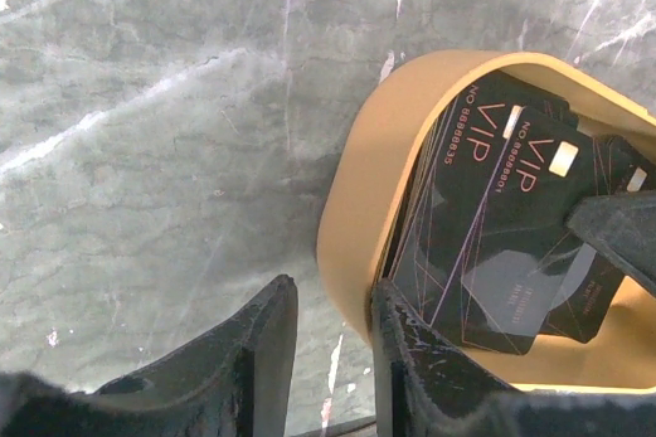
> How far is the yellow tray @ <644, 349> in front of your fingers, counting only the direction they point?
27 mm
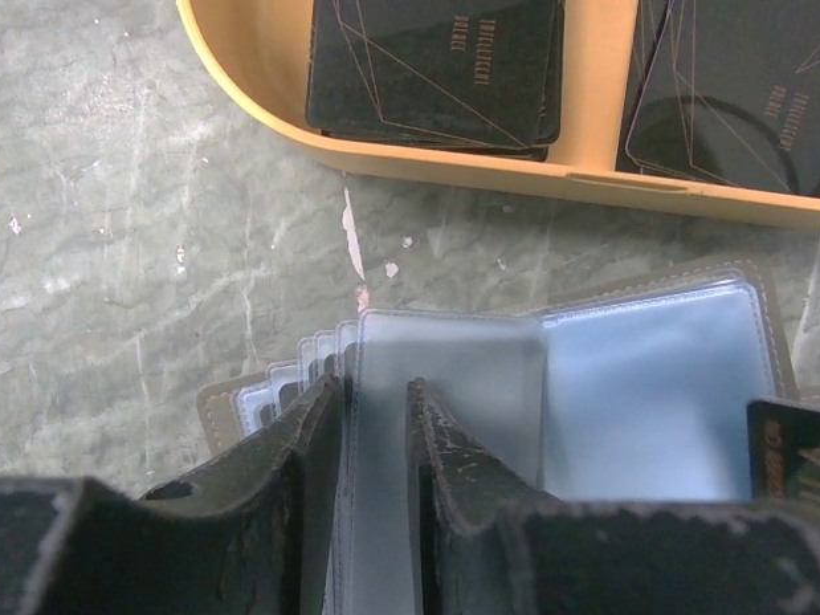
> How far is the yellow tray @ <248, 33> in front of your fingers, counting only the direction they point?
57 mm
